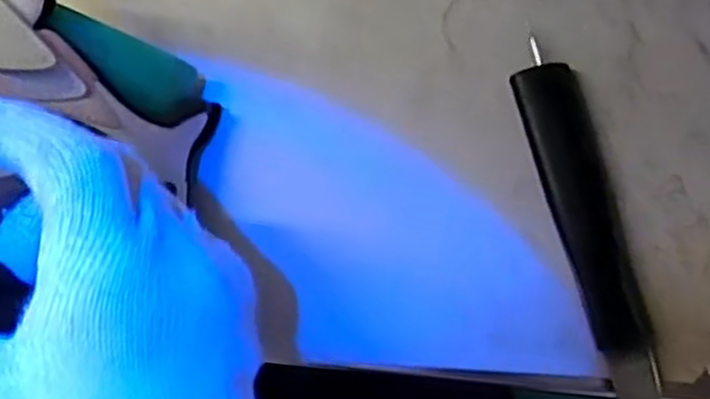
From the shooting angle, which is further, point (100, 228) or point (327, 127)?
point (327, 127)

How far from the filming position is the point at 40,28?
32.3cm

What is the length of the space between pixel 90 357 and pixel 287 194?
0.499ft

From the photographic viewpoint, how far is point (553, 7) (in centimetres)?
37.4

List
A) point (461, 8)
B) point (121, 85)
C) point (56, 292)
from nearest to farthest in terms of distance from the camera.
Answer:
point (56, 292) < point (121, 85) < point (461, 8)

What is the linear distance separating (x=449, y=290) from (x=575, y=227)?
0.065 m

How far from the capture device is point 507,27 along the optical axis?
37.0cm

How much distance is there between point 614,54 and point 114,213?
0.240 m

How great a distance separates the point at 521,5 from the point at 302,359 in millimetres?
194

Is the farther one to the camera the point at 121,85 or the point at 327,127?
the point at 327,127

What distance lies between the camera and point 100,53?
0.339 metres

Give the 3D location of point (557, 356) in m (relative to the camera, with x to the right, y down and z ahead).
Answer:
(0.091, 0.070, 0.345)

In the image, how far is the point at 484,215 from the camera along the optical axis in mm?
362

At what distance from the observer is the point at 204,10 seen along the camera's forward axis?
390 mm

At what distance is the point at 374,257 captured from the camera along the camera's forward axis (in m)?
0.373

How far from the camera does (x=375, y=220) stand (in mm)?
375

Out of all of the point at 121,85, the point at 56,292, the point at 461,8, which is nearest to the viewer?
the point at 56,292

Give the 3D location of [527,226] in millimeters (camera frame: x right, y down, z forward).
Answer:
(79, 12, 354)

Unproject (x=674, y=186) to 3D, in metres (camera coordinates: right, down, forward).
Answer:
(0.149, -0.006, 0.355)

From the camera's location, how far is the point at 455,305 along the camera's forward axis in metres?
0.363

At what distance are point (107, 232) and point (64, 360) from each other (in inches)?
1.57

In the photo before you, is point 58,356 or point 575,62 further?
point 575,62

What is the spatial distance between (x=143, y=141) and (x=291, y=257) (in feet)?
0.277
